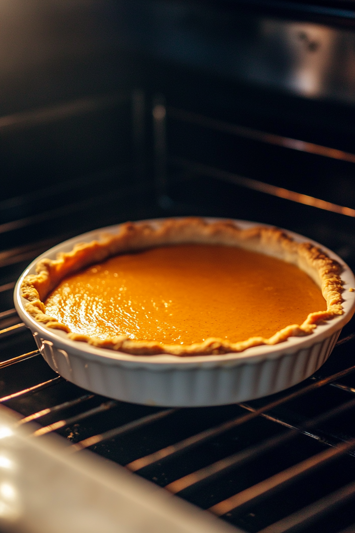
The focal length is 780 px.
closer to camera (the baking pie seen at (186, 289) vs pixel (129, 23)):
baking pie seen at (186, 289)
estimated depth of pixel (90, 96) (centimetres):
74.2
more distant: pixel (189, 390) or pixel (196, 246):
pixel (196, 246)
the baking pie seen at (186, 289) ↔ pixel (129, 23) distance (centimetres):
25.9
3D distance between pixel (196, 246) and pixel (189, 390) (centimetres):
18.5
